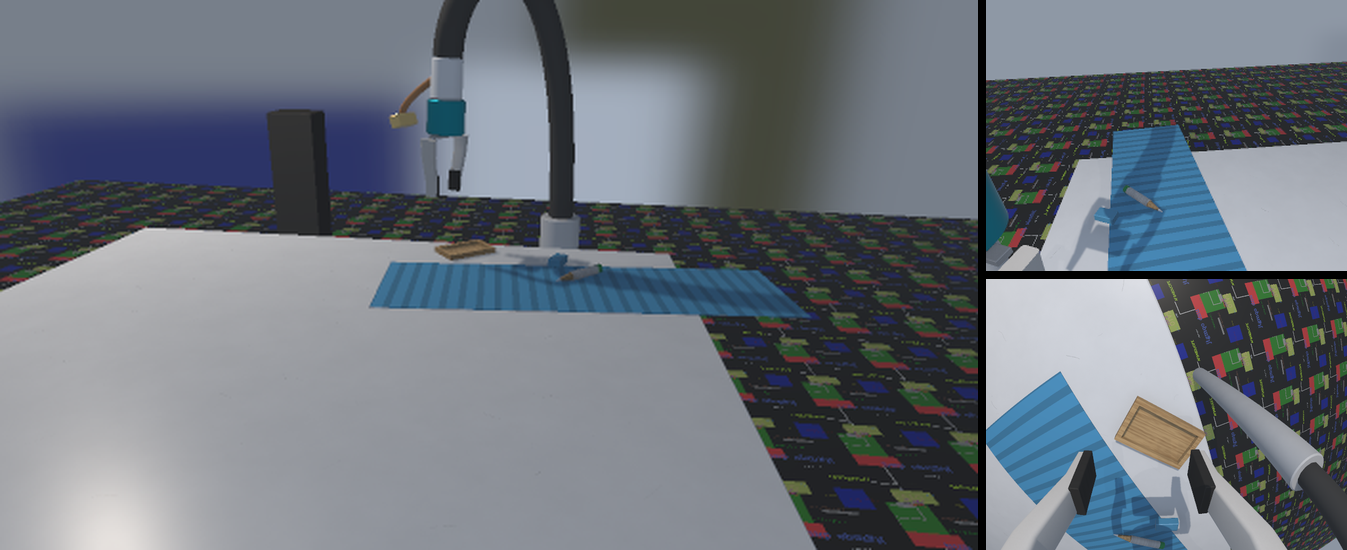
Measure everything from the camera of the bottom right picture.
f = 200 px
- the marker seen at (1142, 541) relative offset (hand frame) (inches): 0.0 to the right; 11.2 down; 3.9 forward
- the block seen at (1166, 524) relative offset (hand frame) (inches): 1.8 to the right; 8.5 down; 3.8 forward
